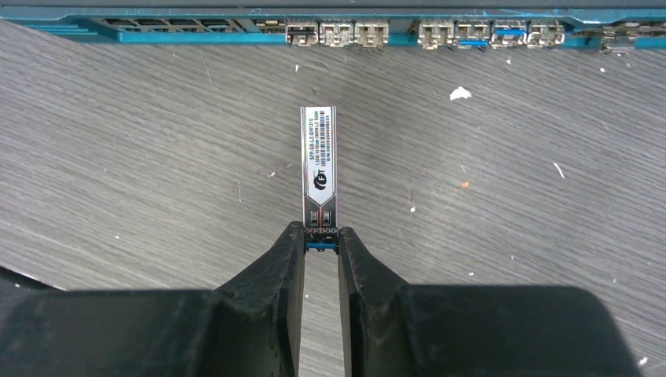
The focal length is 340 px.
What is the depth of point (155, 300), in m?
0.034
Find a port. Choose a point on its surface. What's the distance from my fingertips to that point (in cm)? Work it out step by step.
Where the fingertips would meet: pixel (321, 234), depth ≈ 14.9 cm
Port: pixel (436, 29), depth ≈ 13.5 cm
Forward = object depth - fingertip depth = 13.5 - 14.9 = -1.4 cm
Right of the fingertips ≈ 4.6 cm
Down from the fingertips ≈ -8.3 cm
Total distance = √(forward² + right² + down²) = √((-1.4)² + 4.6² + (-8.3)²) = 9.6 cm
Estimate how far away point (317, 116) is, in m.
0.120
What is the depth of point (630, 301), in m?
0.186
